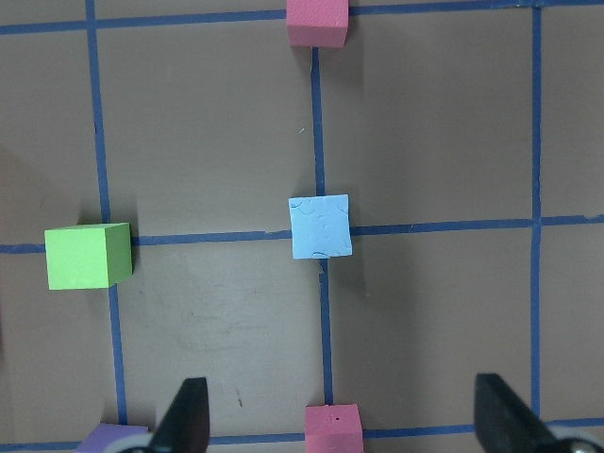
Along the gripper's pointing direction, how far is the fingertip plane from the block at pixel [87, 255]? about 0.271 m
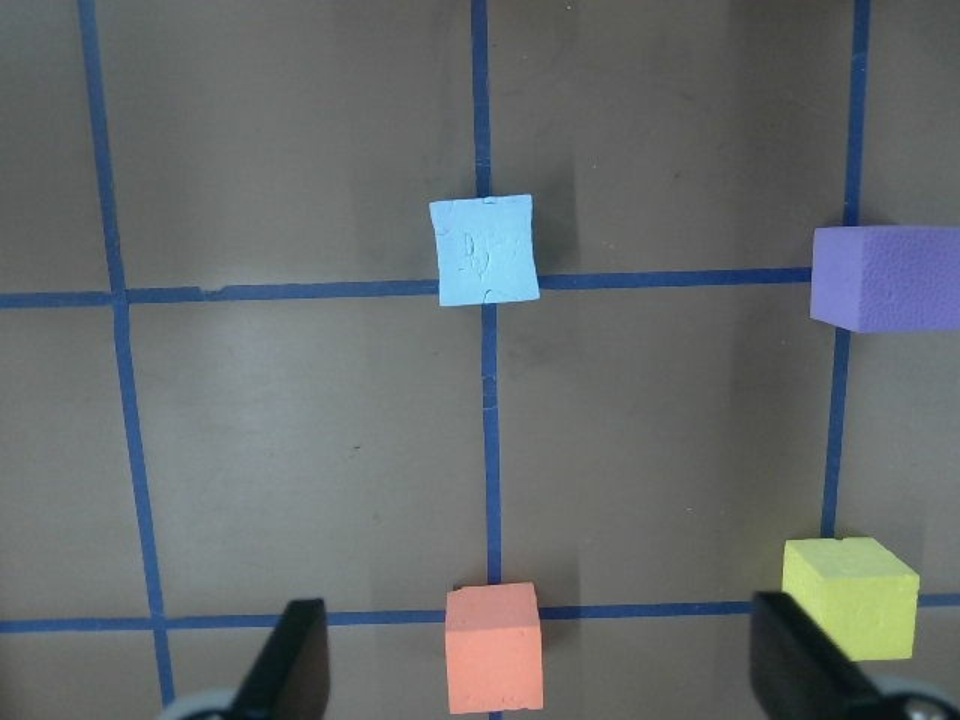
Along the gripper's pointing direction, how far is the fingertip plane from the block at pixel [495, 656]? about 0.269 m
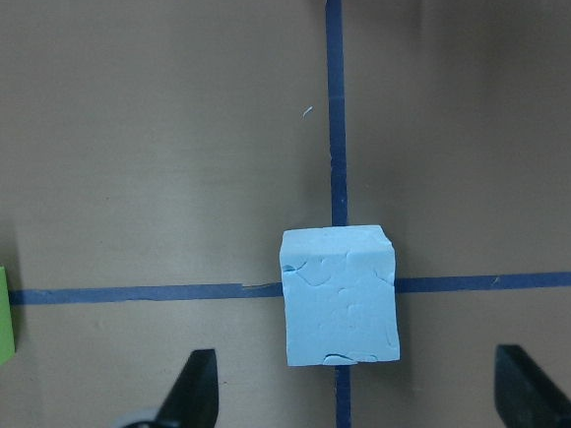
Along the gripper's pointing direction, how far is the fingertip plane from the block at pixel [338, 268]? about 0.073 m
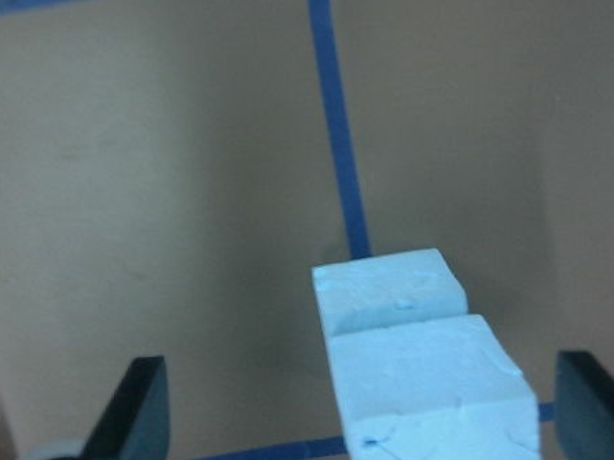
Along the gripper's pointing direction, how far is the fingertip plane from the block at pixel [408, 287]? about 0.114 m
